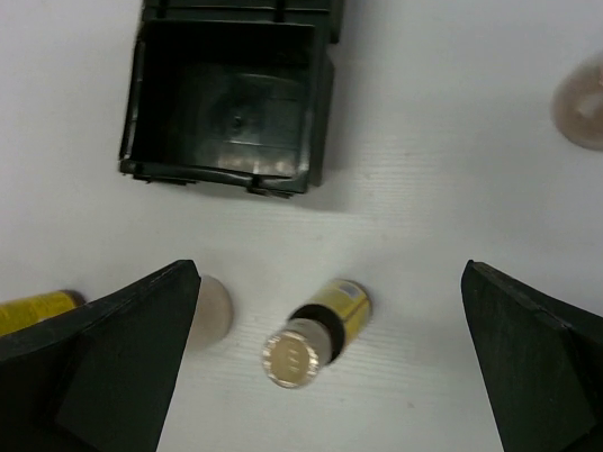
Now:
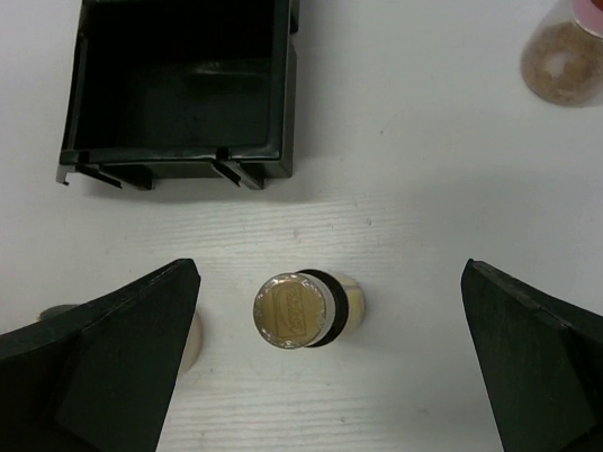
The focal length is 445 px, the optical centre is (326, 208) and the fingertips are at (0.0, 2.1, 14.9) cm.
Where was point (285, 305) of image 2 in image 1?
[285, 357]
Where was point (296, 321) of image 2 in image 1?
[293, 370]
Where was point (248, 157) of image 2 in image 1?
[276, 188]
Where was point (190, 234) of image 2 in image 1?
[227, 227]
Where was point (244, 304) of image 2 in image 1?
[268, 293]
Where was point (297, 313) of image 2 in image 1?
[294, 364]
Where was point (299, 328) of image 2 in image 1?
[295, 375]
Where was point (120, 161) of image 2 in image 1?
[169, 175]
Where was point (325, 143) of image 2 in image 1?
[355, 156]
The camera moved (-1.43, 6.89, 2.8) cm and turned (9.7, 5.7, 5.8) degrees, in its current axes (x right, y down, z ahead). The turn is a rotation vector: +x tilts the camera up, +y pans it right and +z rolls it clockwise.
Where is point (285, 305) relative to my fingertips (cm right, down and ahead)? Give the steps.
In image 1: (285, 357)
Lens distortion: small
Without the rotation = (285, 357) rotated by (-9.7, -5.7, -5.8) degrees = (256, 456)
Shift in y = 456 - 305 = 151 px
Pixels from centre = 456 - 208 = 248 px
Depth = (focal length * move down - pixels from centre * move ahead) / shift = (445 * 6.89 - 248 * 2.8) / 151 = (3066.05 - 694.4) / 151 = 2371.65 / 151 = 15.7 cm
Right of the camera = (x - centre x) * depth / focal length = (285 - 326) * 15.7 / 445 = -1.4 cm
Down from the camera = (y - centre y) * depth / focal length = (305 - 208) * 15.7 / 445 = 3.4 cm
From the fingertips = (right, down, depth) - fingertips = (-1.4, 3.4, 15.7) - (0.0, 2.1, 14.9) = (-1.4, 1.3, 0.8) cm
Between the fingers? maybe
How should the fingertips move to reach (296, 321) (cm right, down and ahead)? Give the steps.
In image 1: (293, 370)
Lens distortion: small
Without the rotation = (293, 370) rotated by (-9.7, -5.7, -5.8) degrees = (266, 469)
Shift in y = 469 - 321 = 148 px
Pixels from centre = 469 - 208 = 261 px
Depth = (focal length * move down - pixels from centre * move ahead) / shift = (445 * 6.89 - 261 * 2.8) / 148 = (3066.05 - 730.8) / 148 = 2335.25 / 148 = 15.8 cm
Right of the camera = (x - centre x) * depth / focal length = (296 - 326) * 15.8 / 445 = -1.1 cm
Down from the camera = (y - centre y) * depth / focal length = (321 - 208) * 15.8 / 445 = 4.0 cm
From the fingertips = (right, down, depth) - fingertips = (-1.1, 4.0, 15.8) - (0.0, 2.1, 14.9) = (-1.1, 1.9, 0.9) cm
Between the fingers? no
